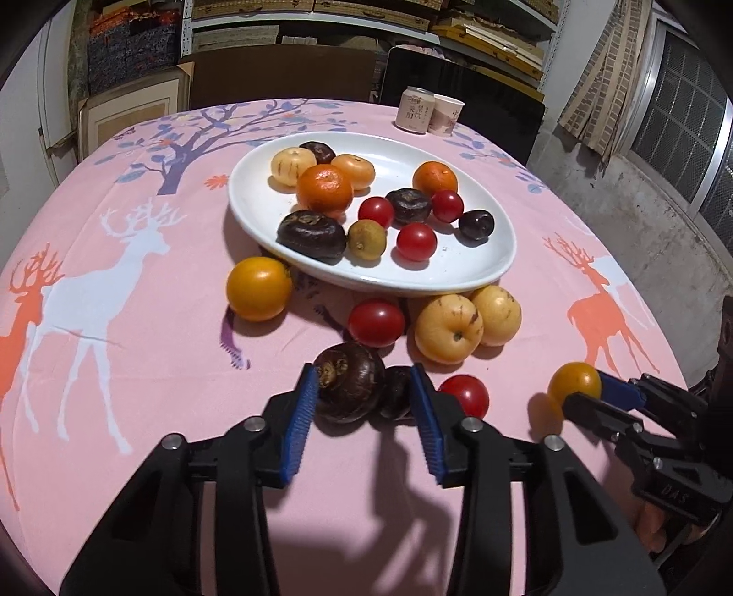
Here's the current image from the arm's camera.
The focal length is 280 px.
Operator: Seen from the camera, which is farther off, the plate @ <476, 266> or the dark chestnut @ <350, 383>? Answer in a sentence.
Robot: I'd go with the plate.
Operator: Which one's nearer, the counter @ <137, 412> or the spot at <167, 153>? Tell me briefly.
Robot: The counter @ <137, 412>, by the look of it.
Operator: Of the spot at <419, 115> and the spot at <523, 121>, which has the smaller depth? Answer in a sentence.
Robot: The spot at <419, 115> is the nearer one.
